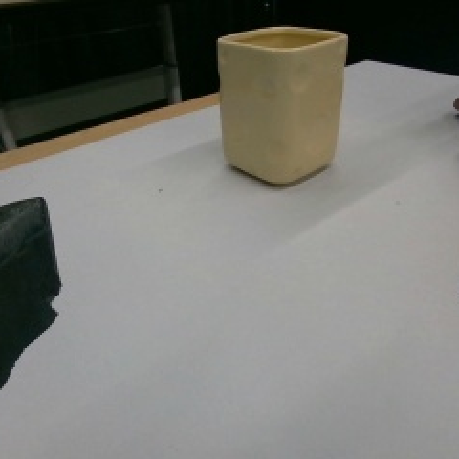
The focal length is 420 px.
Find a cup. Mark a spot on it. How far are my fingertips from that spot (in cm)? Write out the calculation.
Where the fingertips would meet: pixel (249, 211), depth ≈ 10.8 cm
Cup: pixel (280, 62), depth ≈ 28.8 cm
Forward = object depth - fingertip depth = 28.8 - 10.8 = 18.0 cm
Right of the fingertips ≈ 2.9 cm
Down from the fingertips ≈ -11.2 cm
Distance = √(forward² + right² + down²) = √(18.0² + 2.9² + (-11.2)²) = 21.4 cm
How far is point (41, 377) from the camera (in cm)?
20.1
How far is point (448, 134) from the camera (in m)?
0.430
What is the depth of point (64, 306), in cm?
24.2
